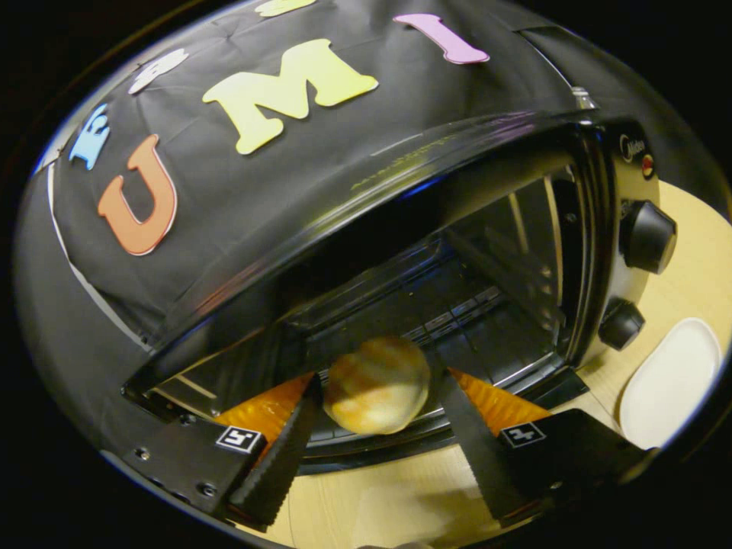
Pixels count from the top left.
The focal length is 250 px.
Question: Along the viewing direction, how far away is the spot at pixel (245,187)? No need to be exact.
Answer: Approximately 43 centimeters.

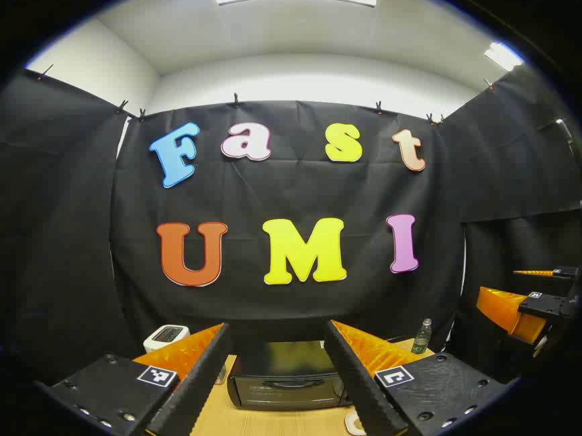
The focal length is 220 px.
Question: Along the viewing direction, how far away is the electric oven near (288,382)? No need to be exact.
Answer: Approximately 32 centimeters.

